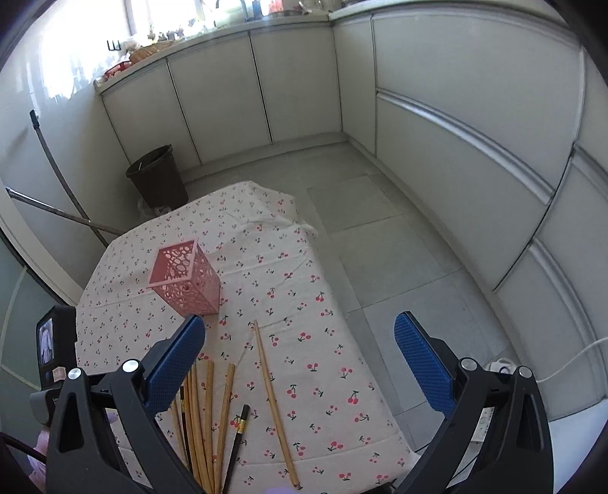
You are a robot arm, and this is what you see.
Between point column 363, row 209 and the black chopstick at column 236, row 444, the one lying at greater depth is point column 363, row 209.
The direct distance between the black chopstick at column 236, row 444 and point column 388, row 382 works out to 383mm.
The nearer to the camera, of point column 388, row 382 and point column 368, row 156, is point column 388, row 382.
In this image, the depth of point column 228, row 251 is roughly 423mm.
